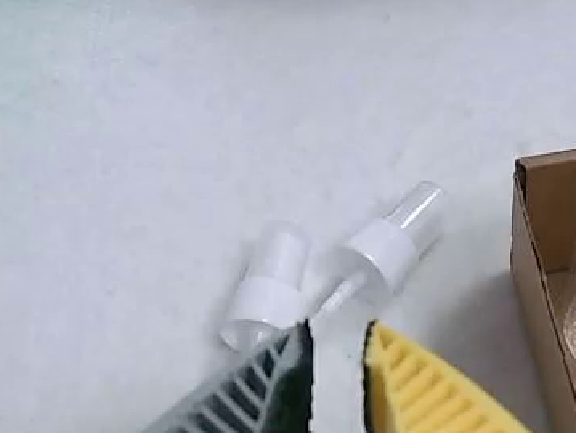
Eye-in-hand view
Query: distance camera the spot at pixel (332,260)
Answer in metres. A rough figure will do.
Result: 0.26 metres.
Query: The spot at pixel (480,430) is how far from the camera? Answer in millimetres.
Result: 103 millimetres.
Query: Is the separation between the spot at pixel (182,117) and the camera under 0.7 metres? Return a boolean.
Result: True
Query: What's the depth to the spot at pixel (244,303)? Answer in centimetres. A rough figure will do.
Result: 24 centimetres.
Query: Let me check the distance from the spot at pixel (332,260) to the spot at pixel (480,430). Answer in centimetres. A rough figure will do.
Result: 16 centimetres.
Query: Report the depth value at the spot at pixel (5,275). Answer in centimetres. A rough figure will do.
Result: 29 centimetres.
